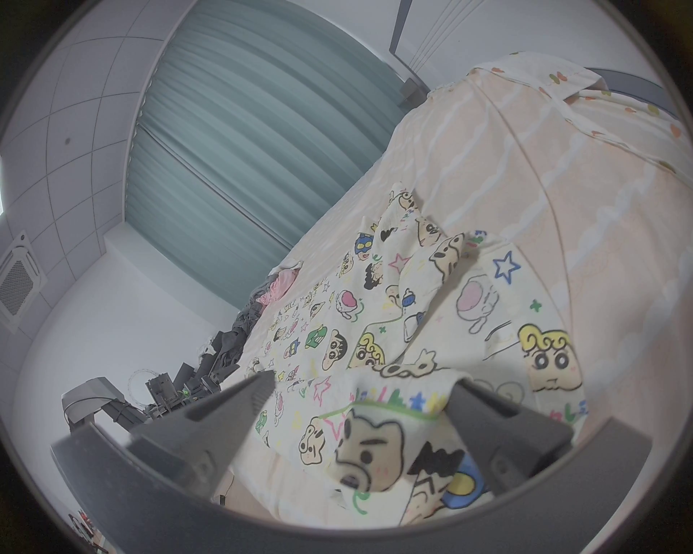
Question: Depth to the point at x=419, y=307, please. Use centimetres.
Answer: 15.7

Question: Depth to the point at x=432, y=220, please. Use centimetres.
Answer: 23.8

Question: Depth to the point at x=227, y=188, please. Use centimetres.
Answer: 149.9

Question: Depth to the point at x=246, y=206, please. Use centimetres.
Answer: 161.1

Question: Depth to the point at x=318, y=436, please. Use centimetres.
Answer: 14.1

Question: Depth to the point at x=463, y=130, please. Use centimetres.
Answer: 20.8

